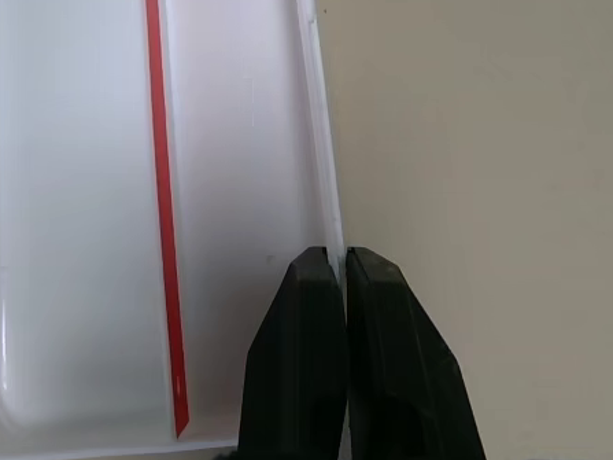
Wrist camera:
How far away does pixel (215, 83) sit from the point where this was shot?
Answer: About 12.7 cm
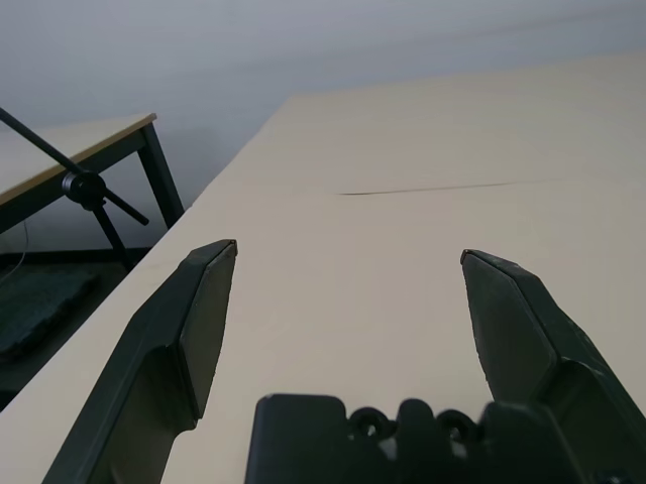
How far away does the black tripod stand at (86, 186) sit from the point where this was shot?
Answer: About 64.5 cm
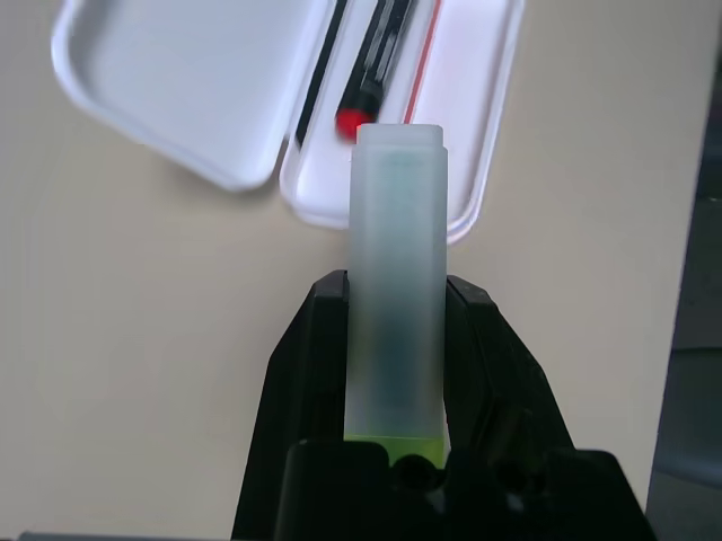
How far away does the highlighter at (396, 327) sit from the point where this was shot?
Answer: About 10.7 cm
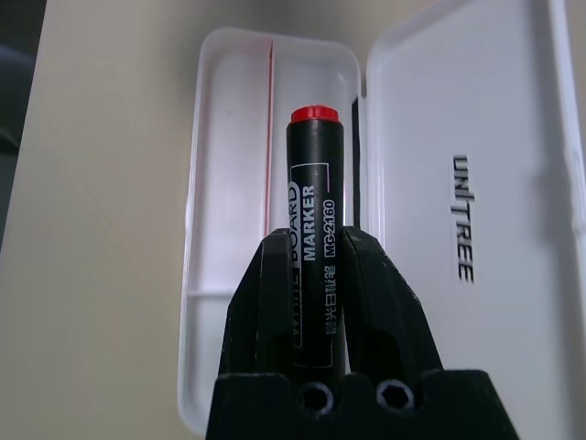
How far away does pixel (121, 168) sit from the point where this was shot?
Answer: About 17.8 cm
